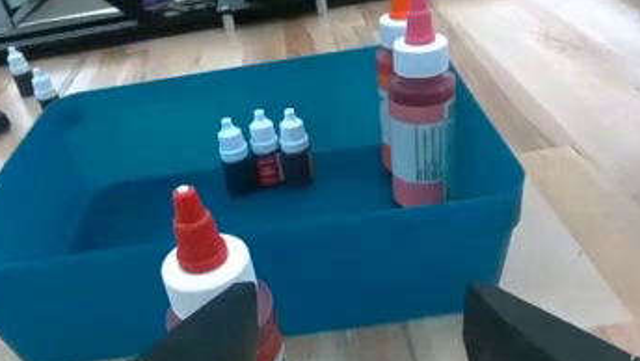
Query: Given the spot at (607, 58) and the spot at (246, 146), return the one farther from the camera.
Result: the spot at (607, 58)
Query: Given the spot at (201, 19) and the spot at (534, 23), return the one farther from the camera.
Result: the spot at (201, 19)
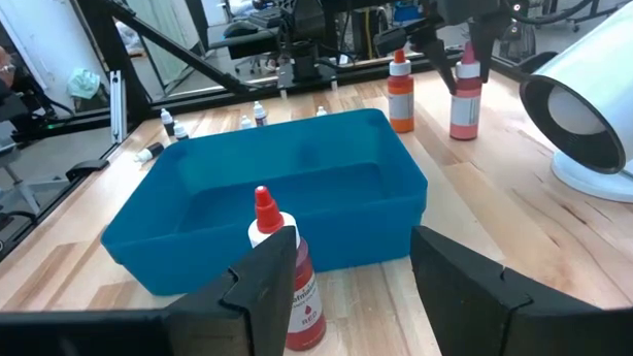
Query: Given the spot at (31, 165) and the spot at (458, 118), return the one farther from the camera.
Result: the spot at (31, 165)
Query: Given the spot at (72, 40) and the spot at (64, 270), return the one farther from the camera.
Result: the spot at (72, 40)
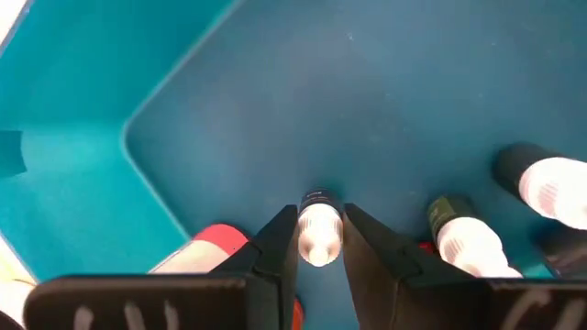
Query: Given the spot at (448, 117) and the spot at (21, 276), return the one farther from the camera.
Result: the spot at (21, 276)
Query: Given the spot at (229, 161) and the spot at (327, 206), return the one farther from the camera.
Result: the spot at (229, 161)
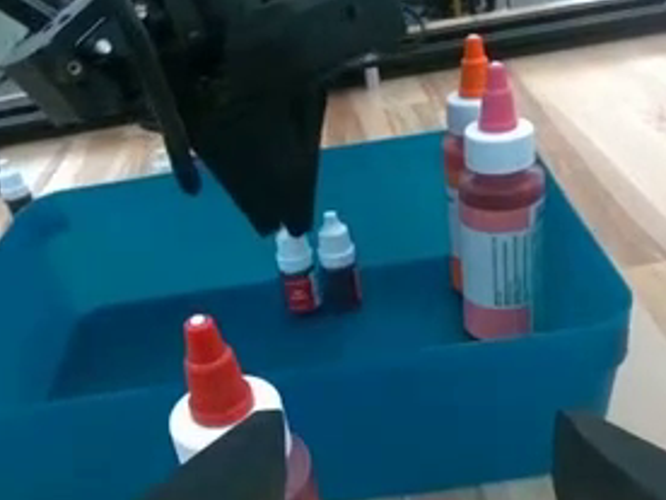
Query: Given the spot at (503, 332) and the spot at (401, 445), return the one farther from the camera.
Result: the spot at (503, 332)
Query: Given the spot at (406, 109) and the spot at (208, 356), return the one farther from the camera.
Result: the spot at (406, 109)
